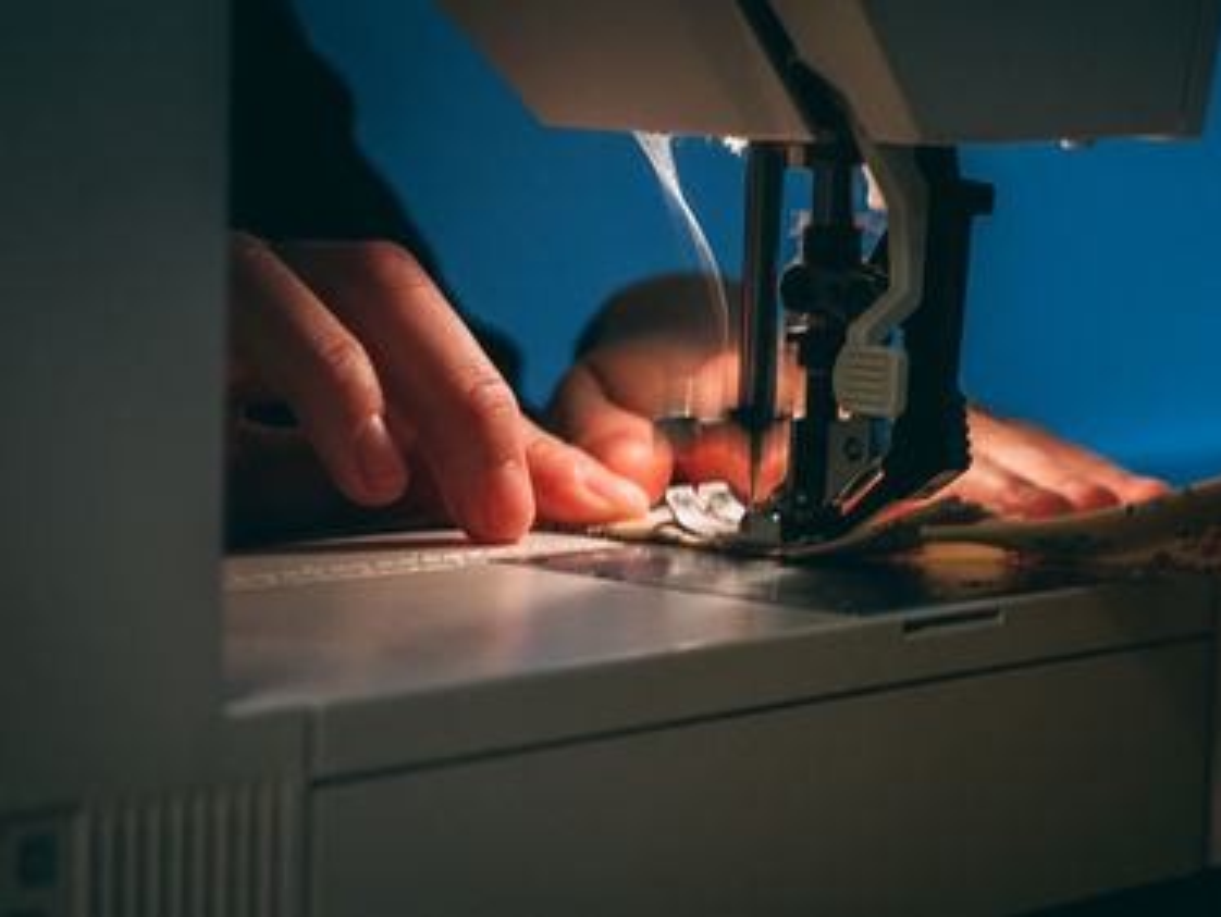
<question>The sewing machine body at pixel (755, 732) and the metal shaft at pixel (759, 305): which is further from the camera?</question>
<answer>I'd go with the metal shaft.</answer>
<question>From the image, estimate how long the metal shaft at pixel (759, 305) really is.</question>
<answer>I'd put the metal shaft at pixel (759, 305) at 2.8 in.</answer>
